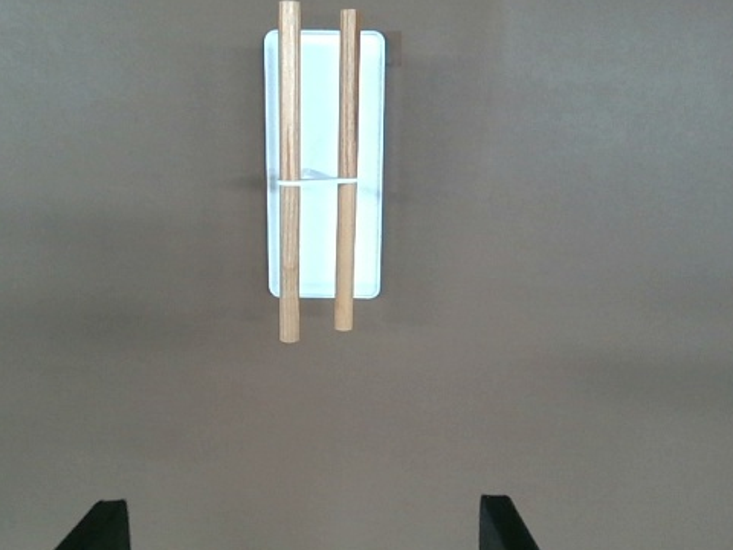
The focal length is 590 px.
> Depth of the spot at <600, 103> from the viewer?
Depth: 21.2 inches.
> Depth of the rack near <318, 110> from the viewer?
Depth: 20.5 inches.
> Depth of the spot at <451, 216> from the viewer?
Depth: 21.9 inches.
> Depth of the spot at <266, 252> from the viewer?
Depth: 22.0 inches.
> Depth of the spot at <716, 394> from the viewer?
Depth: 23.6 inches.
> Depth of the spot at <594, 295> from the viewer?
Depth: 22.7 inches.
